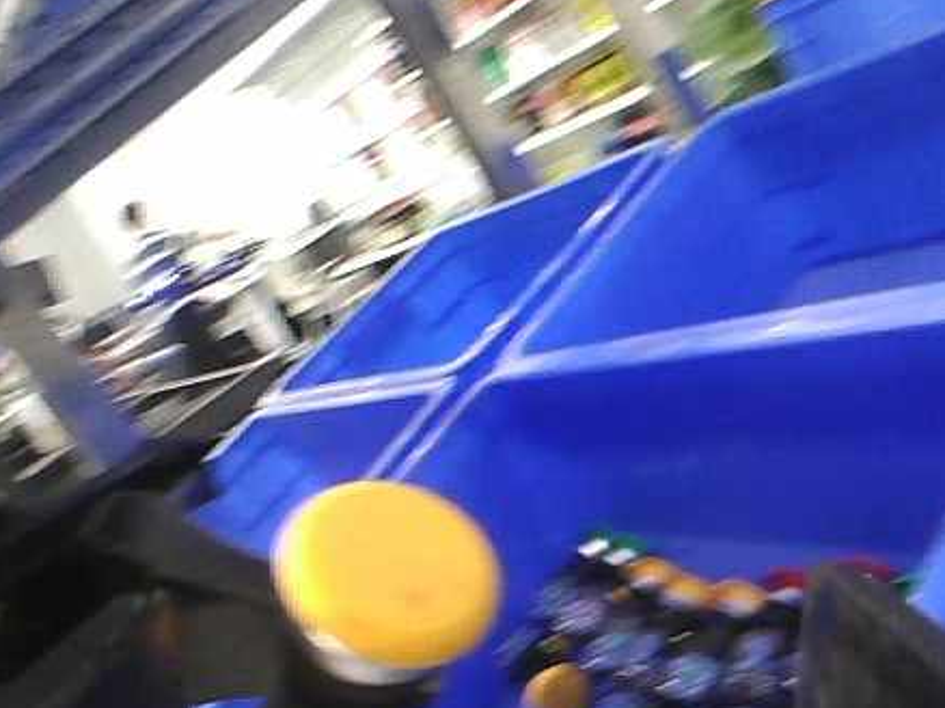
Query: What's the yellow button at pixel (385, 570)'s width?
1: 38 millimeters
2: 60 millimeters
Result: 1
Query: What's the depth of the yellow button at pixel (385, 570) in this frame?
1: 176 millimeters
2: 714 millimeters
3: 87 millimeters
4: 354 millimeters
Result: 1
